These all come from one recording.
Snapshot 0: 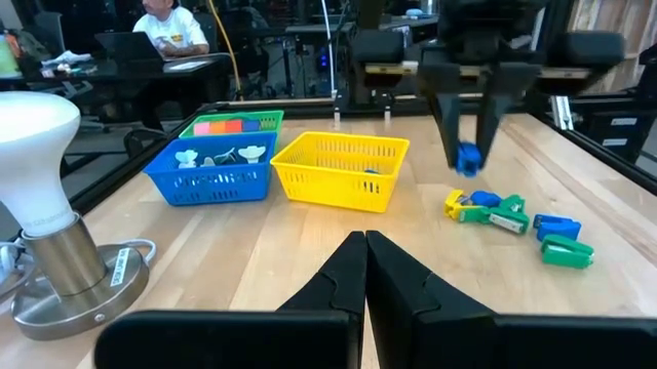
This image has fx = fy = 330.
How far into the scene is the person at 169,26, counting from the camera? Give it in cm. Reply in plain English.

209.7 cm, roughly.

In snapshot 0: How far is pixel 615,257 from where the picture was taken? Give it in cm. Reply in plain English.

Somewhere near 30.2 cm.

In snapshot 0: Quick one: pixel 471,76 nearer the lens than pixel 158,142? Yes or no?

yes

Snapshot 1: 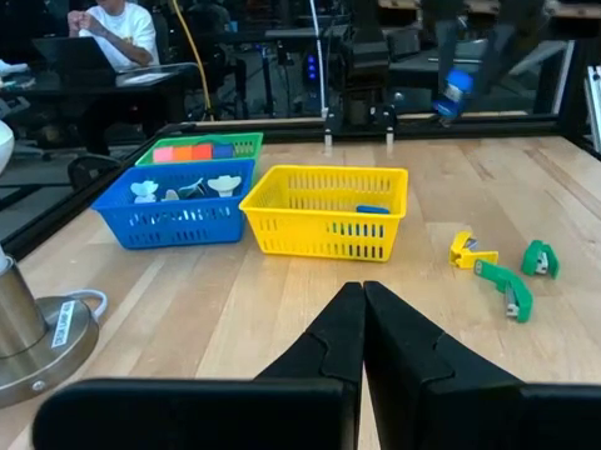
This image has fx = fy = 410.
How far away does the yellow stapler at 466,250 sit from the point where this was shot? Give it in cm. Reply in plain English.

Approximately 36.0 cm.

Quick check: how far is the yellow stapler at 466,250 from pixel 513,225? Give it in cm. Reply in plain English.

approx 9.7 cm

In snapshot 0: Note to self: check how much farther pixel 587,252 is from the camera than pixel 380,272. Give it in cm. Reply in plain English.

21.1 cm.

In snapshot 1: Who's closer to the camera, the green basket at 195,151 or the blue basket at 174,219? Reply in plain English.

Closer: the blue basket

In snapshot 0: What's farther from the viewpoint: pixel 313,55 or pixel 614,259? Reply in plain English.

Farther: pixel 313,55

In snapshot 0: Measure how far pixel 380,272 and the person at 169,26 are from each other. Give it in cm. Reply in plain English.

Straight line: 250.2 cm.

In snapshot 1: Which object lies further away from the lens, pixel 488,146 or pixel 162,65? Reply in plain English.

Pixel 162,65 is the farther one.

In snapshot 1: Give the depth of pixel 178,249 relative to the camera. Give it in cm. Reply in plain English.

43.0 cm, roughly.

